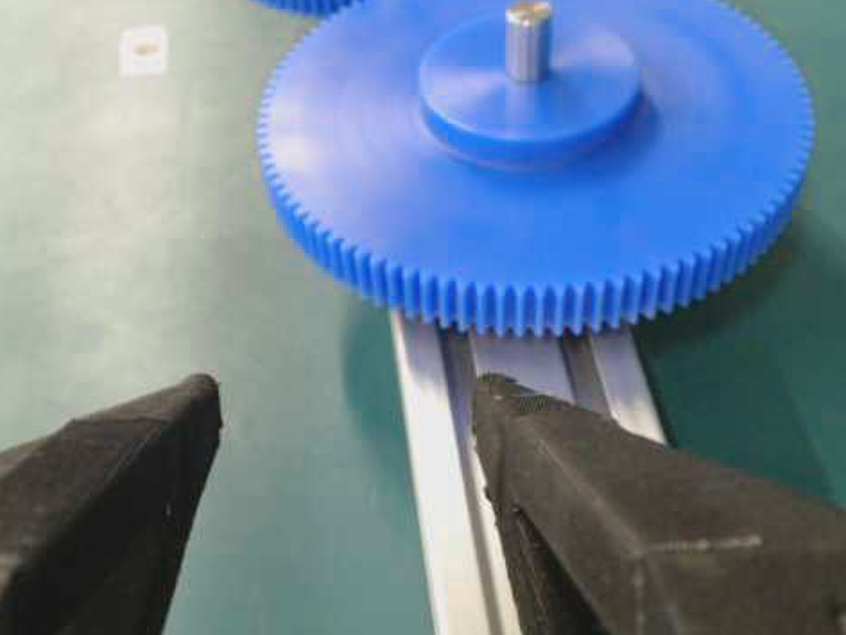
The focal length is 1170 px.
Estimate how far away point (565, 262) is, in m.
0.284
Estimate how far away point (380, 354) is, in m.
0.339
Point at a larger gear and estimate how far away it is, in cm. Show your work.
Position in the image: (595, 196)
Opposite edges: (260, 147), (811, 147)
Size in pixels = 811 - 260 = 551 px
True size: about 14.6 cm
Depth = focal length * true size / size in pixels = 1170 * 14.6 / 551 = 31.0 cm
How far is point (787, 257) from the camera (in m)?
0.352
